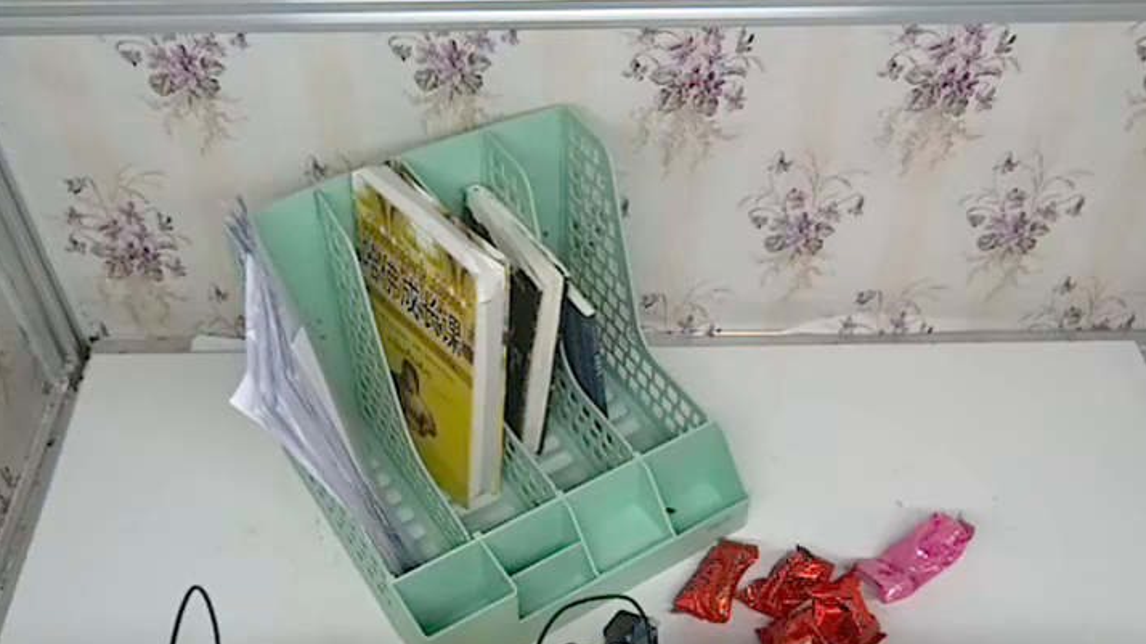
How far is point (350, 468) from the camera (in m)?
0.90
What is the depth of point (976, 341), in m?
1.27
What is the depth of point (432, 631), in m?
0.91
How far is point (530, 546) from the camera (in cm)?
98.9
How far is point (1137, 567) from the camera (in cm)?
106.6
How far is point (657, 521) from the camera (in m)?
1.04
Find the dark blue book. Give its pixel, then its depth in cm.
(585, 357), 105.8 cm
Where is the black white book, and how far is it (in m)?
(533, 281), 0.982 m
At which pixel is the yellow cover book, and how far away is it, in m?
(442, 294), 0.946 m
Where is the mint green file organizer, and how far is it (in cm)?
(477, 322), 93.1 cm
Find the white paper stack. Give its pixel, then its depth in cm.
(276, 386), 79.6 cm
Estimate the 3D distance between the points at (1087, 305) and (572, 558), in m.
0.67
